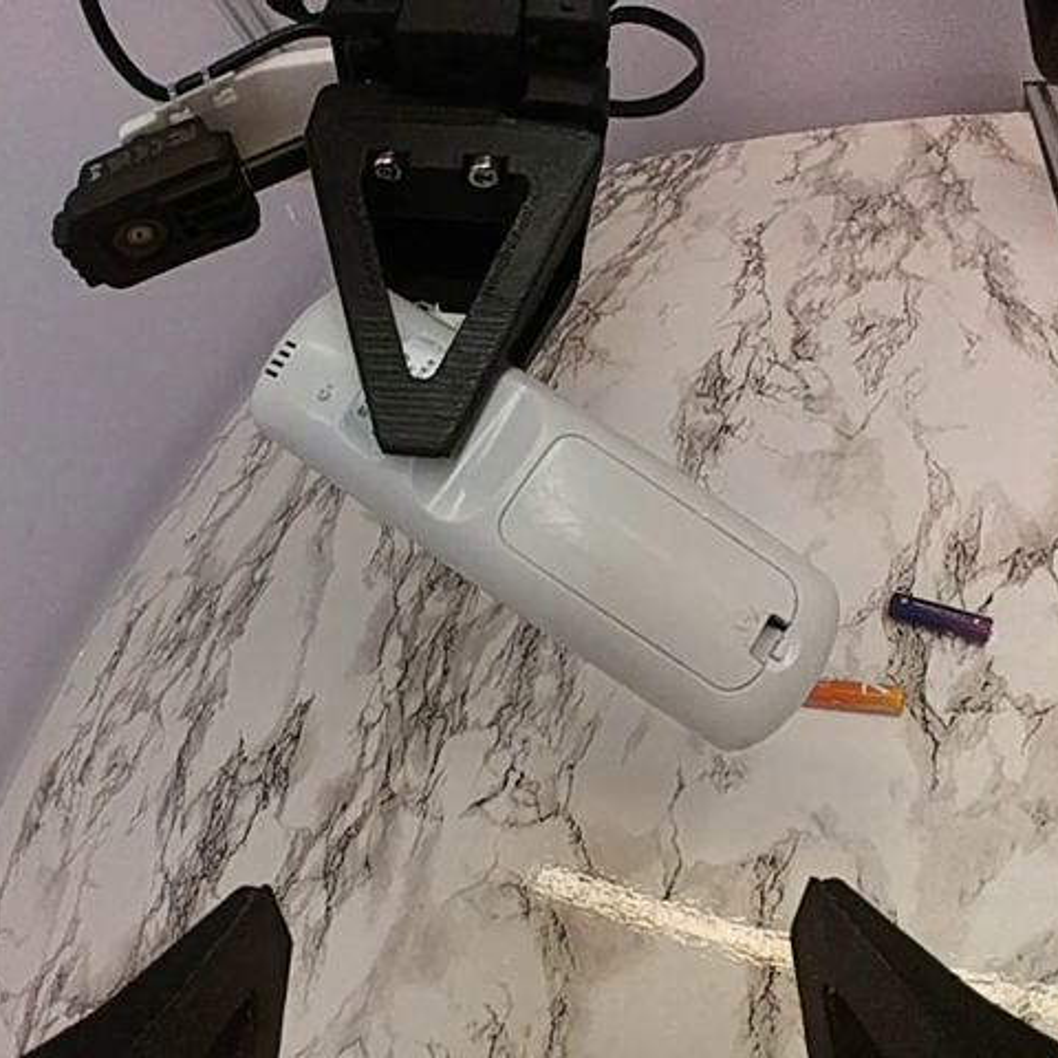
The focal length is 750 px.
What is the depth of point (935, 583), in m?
0.27
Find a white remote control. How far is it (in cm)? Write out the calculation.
Position in the image: (554, 512)
Edges: (493, 594), (606, 428)
Size in the image = √((606 − 493)² + (594 − 428)²) = 201 px
Actual size ≈ 4.2 cm
Depth = focal length × actual size / size in the image = 750 × 4.2 / 201 = 15.7 cm
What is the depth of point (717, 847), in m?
0.26
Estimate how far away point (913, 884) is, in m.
0.21
